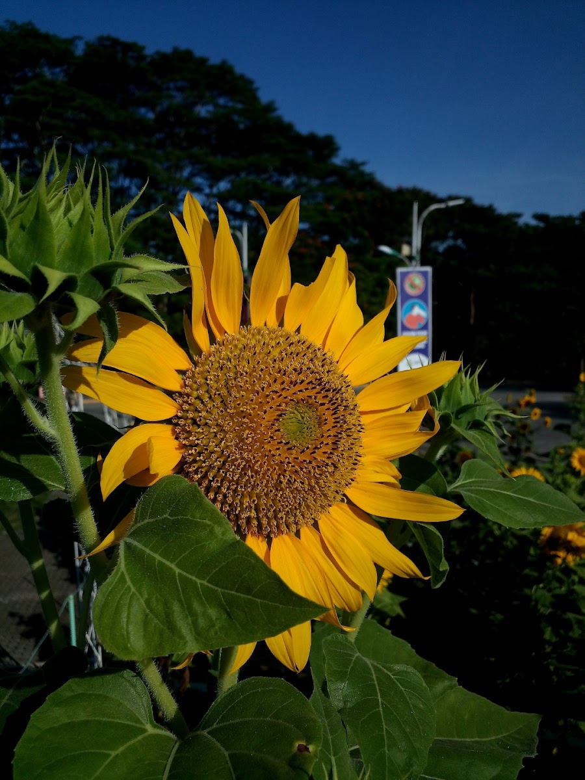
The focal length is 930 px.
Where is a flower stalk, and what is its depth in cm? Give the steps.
Location: (65, 435)
Opposite edges: (48, 309), (97, 569)
Size in the image = sqrt((97 - 48)**2 + (569 - 309)**2) = 265 px
Physical size ~ 12.9 cm
Distance = focal length * physical size / size in the image = 930 * 12.9 / 265 = 45.3 cm
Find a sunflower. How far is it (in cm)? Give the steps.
Location: (273, 416)
Opposite edges: (172, 217), (375, 587)
Size in the image = sqrt((375 - 172)**2 + (587 - 217)**2) = 422 px
Physical size ~ 24.8 cm
Distance = focal length * physical size / size in the image = 930 * 24.8 / 422 = 54.7 cm
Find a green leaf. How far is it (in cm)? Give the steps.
Location: (188, 582)
Opposite edges: (116, 566), (321, 610)
Size in the image = sqrt((321 - 116)**2 + (610 - 566)**2) = 210 px
Physical size ~ 9.5 cm
Distance = focal length * physical size / size in the image = 930 * 9.5 / 210 = 42.1 cm
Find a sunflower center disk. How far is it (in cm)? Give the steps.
Location: (268, 429)
Opposite edges: (245, 328), (292, 531)
Size in the image = sqrt((292 - 245)**2 + (531 - 328)**2) = 208 px
Physical size ~ 12.2 cm
Distance = focal length * physical size / size in the image = 930 * 12.2 / 208 = 54.5 cm
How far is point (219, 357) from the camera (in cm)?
54.3
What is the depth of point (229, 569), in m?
0.416
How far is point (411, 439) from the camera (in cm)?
56.8
